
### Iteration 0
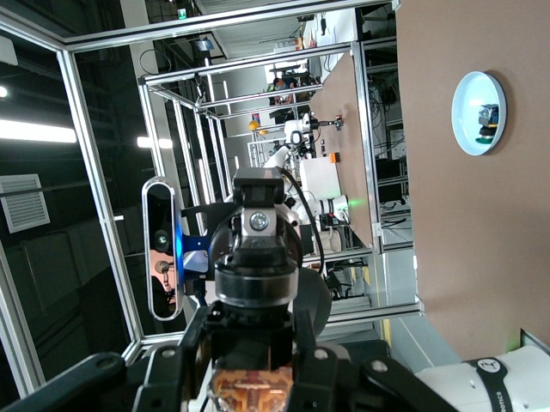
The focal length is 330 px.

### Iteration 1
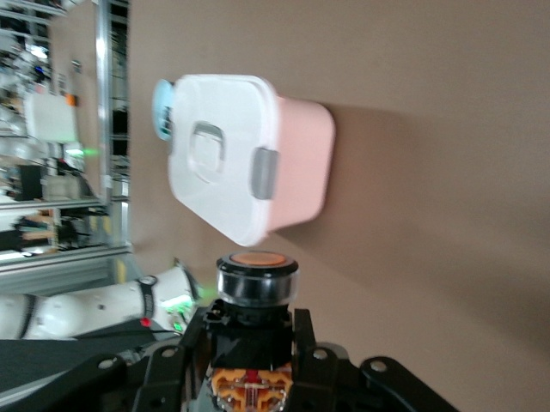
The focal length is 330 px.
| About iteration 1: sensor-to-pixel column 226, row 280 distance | 13 centimeters |
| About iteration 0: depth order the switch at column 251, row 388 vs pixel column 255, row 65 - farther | Pixel column 255, row 65 |
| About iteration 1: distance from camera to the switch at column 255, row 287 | 13 centimeters |
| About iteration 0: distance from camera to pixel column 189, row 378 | 12 centimeters |
